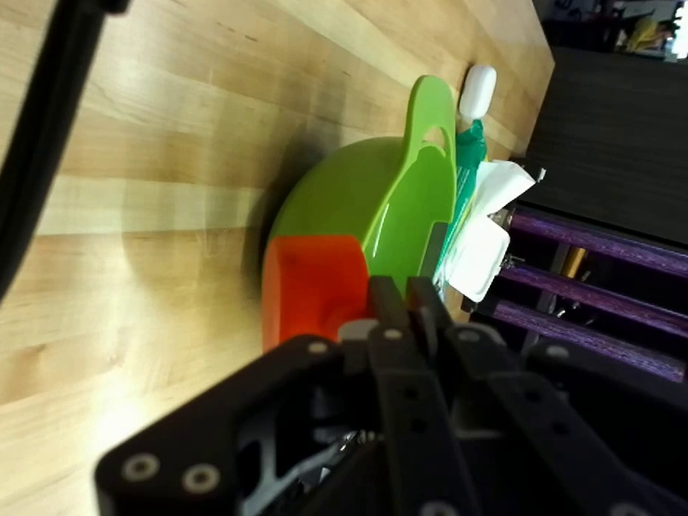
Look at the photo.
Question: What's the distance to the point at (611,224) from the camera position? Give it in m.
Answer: 1.333 meters

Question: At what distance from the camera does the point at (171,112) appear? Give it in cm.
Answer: 25.8 centimeters

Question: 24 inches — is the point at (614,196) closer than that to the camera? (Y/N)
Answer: N

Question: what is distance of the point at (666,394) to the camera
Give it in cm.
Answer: 11.1 centimeters

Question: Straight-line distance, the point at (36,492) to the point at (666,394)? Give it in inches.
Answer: 10.9 inches

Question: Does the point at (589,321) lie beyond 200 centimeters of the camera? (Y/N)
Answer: N

